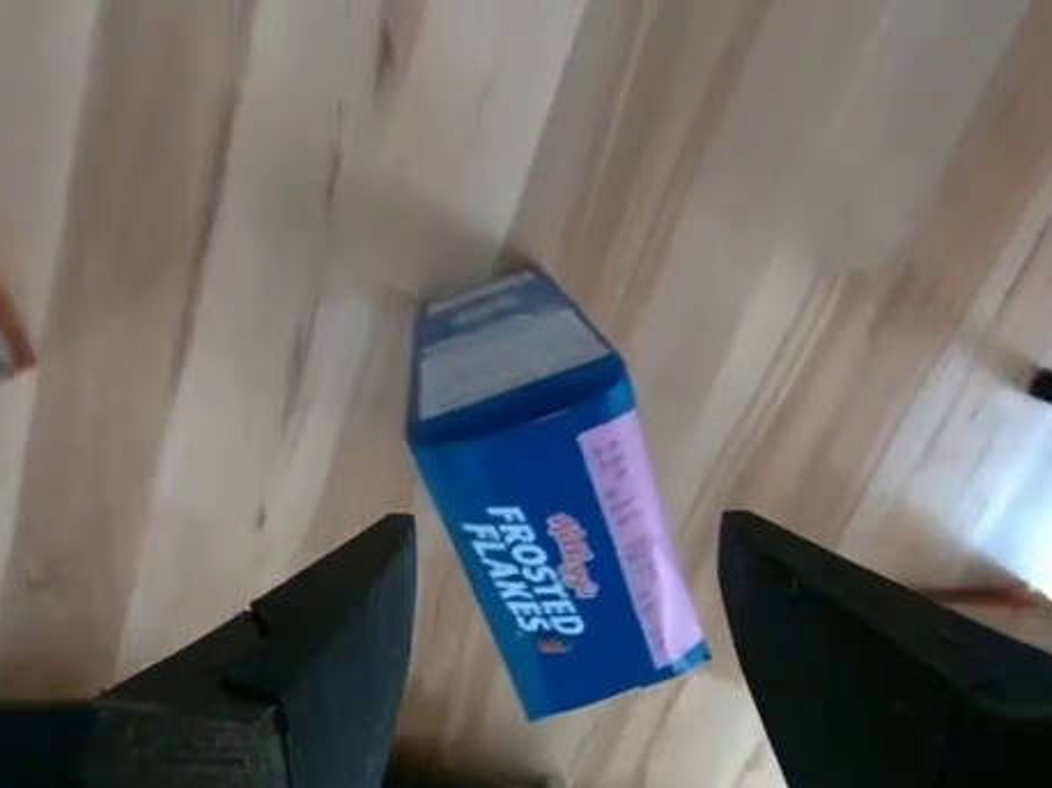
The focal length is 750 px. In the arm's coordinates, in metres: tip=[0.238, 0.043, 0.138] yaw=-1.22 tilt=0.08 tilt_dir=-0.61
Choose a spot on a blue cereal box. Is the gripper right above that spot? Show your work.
Blue cereal box: pixel (524, 421)
Spot straight below the gripper: (554, 471)
Offset right in the image ~ -0.005 m
Offset up in the image ~ 0.009 m
Image right, in the arm's axes = (cos(yaw), sin(yaw)) = (cos(-1.22), sin(-1.22)) = (0.344, -0.939)
Image up, in the arm's axes = (-sin(yaw), cos(yaw)) = (0.939, 0.344)
Move = offset right * image right + offset up * image up = -0.005 * (0.344, -0.939) + 0.009 * (0.939, 0.344) = (0.007, 0.008) m
New position = tip + move = (0.238, 0.043) + (0.007, 0.008) = (0.245, 0.051) m
Distance to move = sqrt(0.007**2 + 0.008**2) = 0.011 m
Lined up (within 0.02 m)? 0.011 < 0.02, so yes
